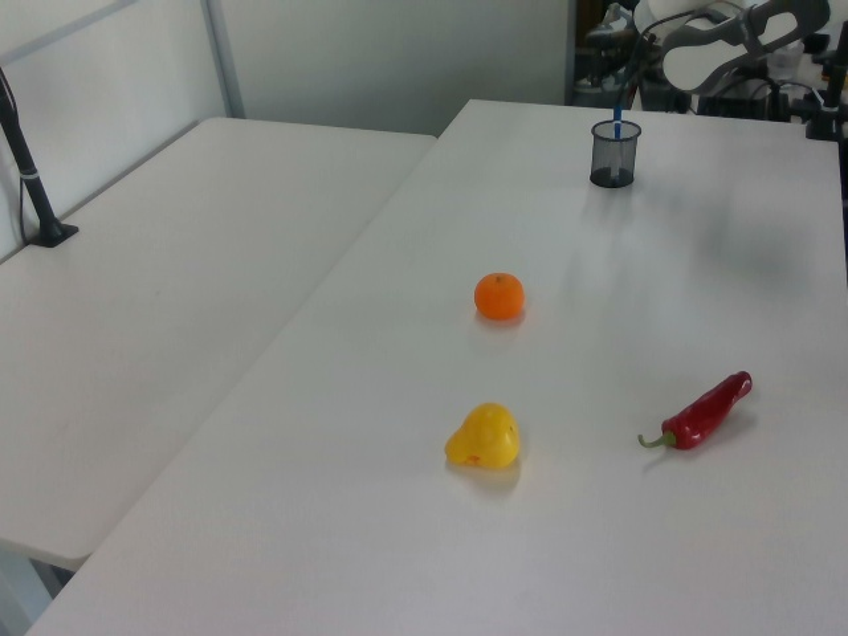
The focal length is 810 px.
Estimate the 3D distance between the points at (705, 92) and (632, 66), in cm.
30.5
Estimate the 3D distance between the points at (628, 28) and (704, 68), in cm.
23.2
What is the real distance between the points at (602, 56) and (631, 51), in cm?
4.9
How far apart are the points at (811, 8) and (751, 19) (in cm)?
7.5
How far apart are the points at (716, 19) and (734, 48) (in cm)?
8.5
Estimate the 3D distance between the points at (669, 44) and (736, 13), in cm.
9.9
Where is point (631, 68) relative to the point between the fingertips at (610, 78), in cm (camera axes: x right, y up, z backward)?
3.5, 1.5, 1.3
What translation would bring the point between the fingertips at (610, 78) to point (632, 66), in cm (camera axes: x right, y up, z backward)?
3.6, 1.6, 1.8
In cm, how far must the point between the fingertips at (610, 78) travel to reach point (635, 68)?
4.8
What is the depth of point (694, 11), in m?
1.19
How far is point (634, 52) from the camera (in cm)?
132.4
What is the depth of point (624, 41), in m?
1.33
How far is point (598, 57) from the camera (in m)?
1.36
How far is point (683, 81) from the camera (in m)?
1.16
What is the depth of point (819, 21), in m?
1.00
